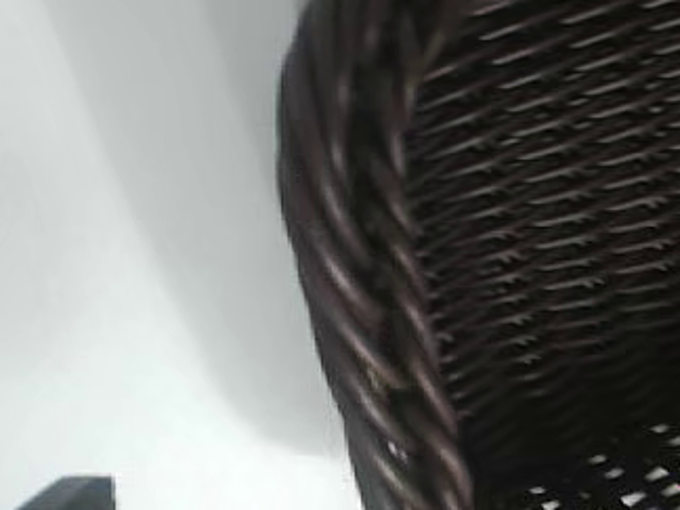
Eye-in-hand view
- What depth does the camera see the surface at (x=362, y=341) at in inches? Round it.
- About 5 inches.
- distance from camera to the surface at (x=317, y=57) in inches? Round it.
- About 5 inches.
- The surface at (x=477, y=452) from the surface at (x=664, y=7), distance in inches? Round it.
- About 5 inches.
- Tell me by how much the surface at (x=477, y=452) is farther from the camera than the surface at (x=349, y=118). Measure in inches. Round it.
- About 6 inches.
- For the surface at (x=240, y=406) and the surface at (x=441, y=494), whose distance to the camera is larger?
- The surface at (x=240, y=406).
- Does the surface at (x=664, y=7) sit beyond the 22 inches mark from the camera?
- No.
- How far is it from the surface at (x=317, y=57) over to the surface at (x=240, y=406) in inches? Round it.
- About 6 inches.
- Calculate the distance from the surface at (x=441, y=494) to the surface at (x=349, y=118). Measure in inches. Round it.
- About 2 inches.
